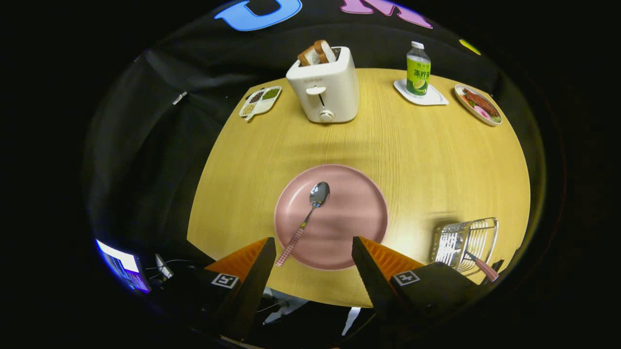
Any spoon in view?
Answer:
yes
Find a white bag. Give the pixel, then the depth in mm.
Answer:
not in frame
depth of pixel (367, 77)
I need it in mm. Digits only.
Answer:
413
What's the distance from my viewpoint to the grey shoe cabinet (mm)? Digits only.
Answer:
no grey shoe cabinet in this image
